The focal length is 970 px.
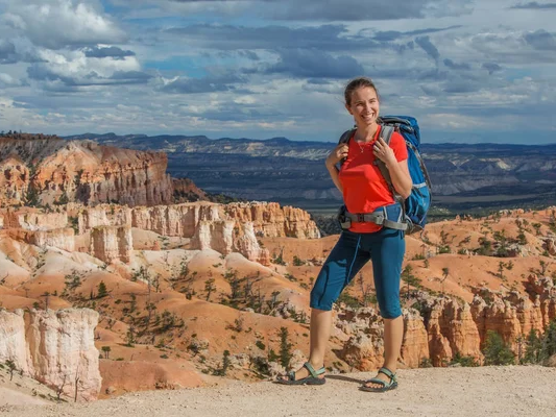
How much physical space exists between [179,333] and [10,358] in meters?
19.5

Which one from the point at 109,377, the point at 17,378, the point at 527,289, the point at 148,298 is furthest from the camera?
the point at 527,289

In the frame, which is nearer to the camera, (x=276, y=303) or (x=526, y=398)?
(x=526, y=398)

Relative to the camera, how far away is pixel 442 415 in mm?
11753

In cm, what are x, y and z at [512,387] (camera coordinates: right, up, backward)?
(322, -245, -1323)

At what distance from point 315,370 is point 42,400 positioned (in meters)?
14.9

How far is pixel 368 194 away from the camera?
40.1 feet

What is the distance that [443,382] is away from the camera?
13605 mm

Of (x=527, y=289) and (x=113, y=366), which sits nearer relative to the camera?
(x=113, y=366)

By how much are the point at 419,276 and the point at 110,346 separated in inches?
1514

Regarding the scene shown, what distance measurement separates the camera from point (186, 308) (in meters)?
55.2

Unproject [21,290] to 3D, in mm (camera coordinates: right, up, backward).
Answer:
(-15990, -5102, -60130)

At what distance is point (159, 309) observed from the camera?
55.9 m

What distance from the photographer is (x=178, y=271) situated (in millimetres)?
73863

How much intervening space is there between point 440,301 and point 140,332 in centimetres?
1733

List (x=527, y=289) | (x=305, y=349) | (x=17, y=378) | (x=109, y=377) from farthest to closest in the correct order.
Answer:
(x=527, y=289), (x=305, y=349), (x=109, y=377), (x=17, y=378)

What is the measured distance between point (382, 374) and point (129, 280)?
55399mm

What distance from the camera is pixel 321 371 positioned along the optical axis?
42.9 ft

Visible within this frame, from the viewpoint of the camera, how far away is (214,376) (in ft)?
133

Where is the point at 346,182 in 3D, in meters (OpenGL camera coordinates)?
(0.88, 0.33, -12.33)

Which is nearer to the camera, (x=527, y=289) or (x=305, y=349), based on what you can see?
(x=305, y=349)

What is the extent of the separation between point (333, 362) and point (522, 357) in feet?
35.7

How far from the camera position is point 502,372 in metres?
14.5
